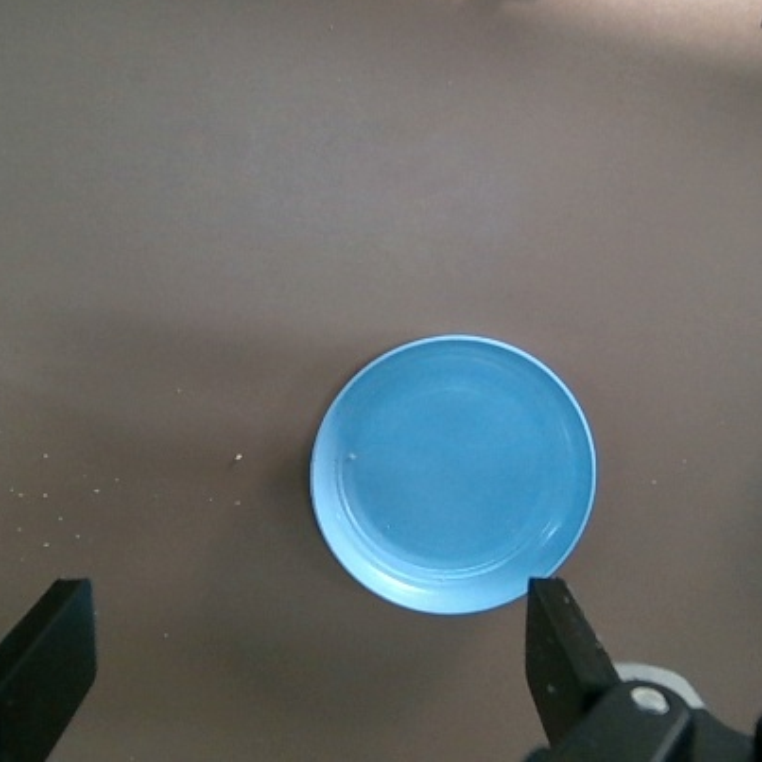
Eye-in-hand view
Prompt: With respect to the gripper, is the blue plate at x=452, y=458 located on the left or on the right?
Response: That's right.

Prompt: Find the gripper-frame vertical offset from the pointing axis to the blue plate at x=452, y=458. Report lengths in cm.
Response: It's 7.2 centimetres down.

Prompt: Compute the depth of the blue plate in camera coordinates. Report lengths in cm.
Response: Approximately 52.7 centimetres.

